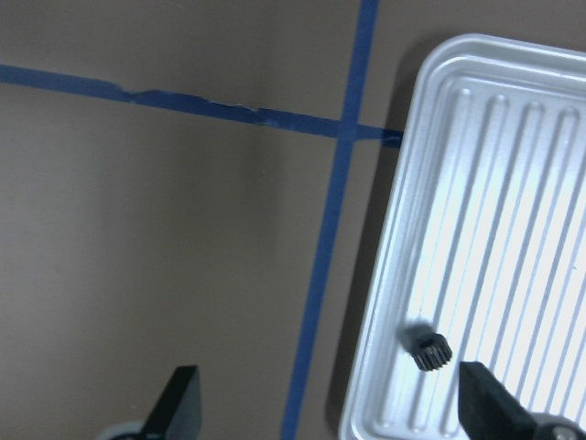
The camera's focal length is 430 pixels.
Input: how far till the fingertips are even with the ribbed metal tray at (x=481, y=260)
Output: Approx. 0.092 metres.
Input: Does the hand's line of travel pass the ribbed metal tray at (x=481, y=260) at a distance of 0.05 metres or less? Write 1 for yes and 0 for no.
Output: 0
